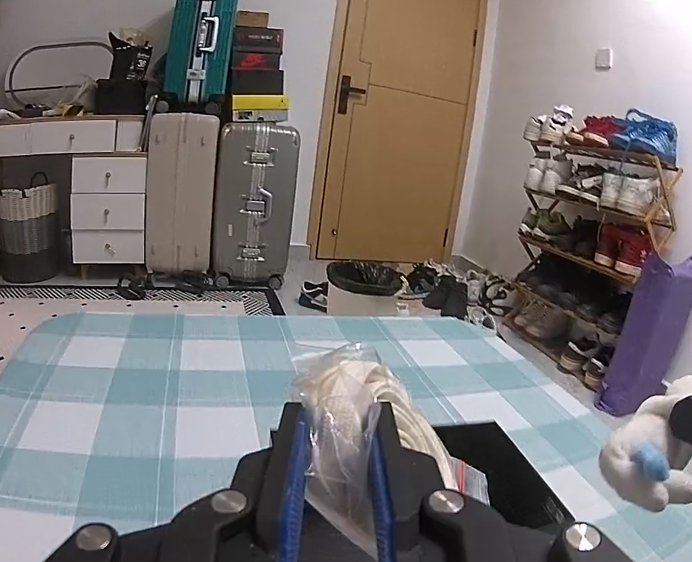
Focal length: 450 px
more distant of the spot at pixel 516,244 / the spot at pixel 565,206	The spot at pixel 516,244
nearer to lens (the spot at pixel 378,325 / the spot at pixel 523,154)	The spot at pixel 378,325
range the spot at pixel 523,154 to the spot at pixel 252,204	5 feet
Distance (the spot at pixel 565,206, the spot at pixel 378,325)	5 feet
the spot at pixel 282,224 z distance from camera	6 feet
real distance the spot at pixel 282,224 to the spot at pixel 516,244	4 feet
viewer distance to the spot at pixel 252,204	6 feet
